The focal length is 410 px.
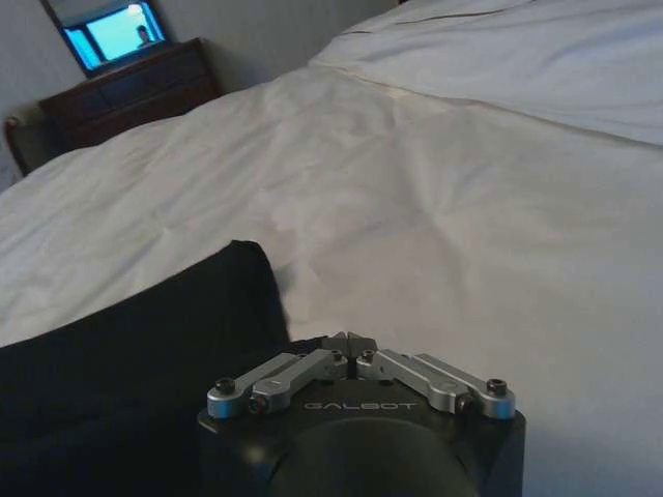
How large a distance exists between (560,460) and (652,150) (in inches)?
9.94

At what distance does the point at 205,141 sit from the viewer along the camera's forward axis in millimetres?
856

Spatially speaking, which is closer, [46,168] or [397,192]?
[397,192]

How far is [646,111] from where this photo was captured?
288 mm

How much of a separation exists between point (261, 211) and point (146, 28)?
3.166 m

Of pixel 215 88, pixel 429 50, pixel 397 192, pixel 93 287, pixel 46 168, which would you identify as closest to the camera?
pixel 397 192

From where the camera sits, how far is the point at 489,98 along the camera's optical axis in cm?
47.6

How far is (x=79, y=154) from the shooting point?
1.424 m

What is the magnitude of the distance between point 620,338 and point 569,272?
1.98 inches

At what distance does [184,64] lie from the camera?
266.5cm

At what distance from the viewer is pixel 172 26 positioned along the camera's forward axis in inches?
116.41

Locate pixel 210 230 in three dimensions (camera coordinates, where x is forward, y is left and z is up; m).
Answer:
(0.462, 0.131, 0.025)

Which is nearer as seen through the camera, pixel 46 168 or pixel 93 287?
pixel 93 287

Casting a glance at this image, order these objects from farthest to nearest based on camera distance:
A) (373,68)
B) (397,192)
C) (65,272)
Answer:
1. (373,68)
2. (65,272)
3. (397,192)

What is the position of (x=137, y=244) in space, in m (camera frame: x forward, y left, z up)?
(0.489, 0.229, 0.009)

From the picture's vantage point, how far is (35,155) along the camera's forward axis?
2.643 m

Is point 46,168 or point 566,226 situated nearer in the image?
point 566,226

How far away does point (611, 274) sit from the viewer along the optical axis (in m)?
0.219

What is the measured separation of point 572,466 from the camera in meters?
0.158

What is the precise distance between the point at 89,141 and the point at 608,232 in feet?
10.455

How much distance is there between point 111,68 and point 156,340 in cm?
306.6

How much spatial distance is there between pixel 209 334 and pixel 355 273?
0.388 feet

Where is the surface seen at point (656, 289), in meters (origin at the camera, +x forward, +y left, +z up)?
(0.203, -0.167, -0.019)
